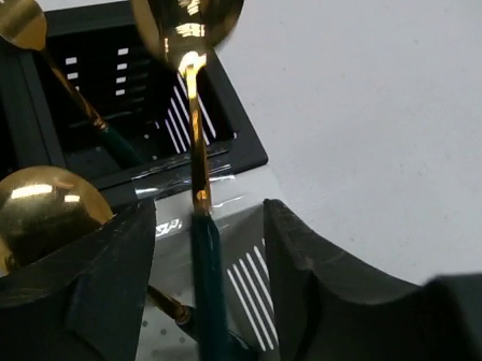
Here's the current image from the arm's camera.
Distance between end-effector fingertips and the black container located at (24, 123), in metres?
0.085 metres.

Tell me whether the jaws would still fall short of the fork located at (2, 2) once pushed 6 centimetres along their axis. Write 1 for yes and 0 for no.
1

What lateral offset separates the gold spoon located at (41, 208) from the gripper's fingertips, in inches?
Left: 2.1 inches.

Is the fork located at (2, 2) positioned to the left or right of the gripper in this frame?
Left.

